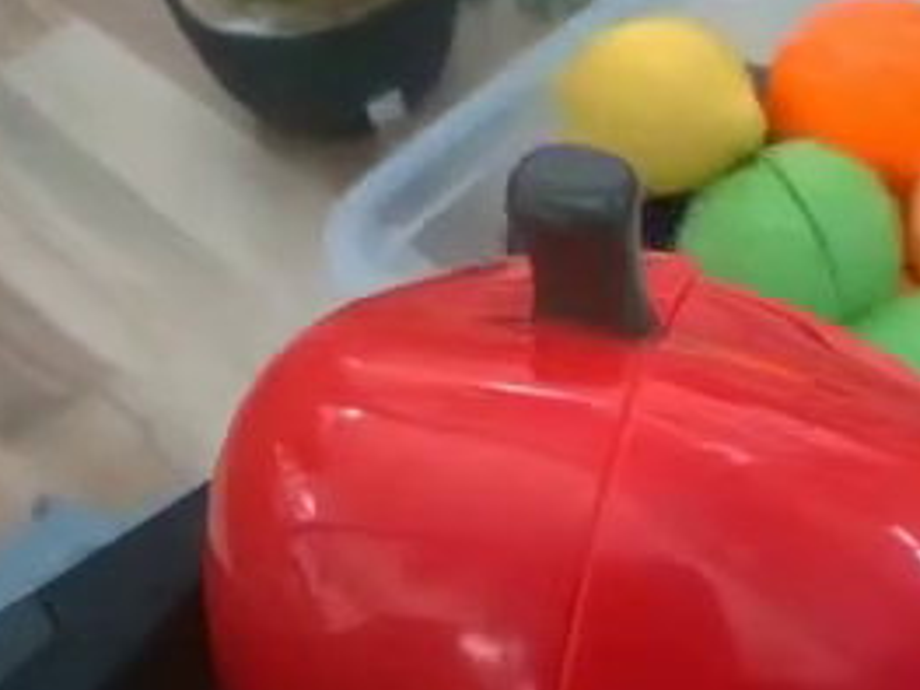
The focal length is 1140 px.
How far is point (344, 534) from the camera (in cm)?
6.2
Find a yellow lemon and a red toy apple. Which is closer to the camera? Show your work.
Yellow lemon: at (655, 85), depth: about 26.9 cm
Red toy apple: at (645, 600), depth: about 5.7 cm
Comparison: 5.7 < 26.9
Closer to the camera: red toy apple
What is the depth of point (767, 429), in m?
0.063
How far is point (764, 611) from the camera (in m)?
0.057
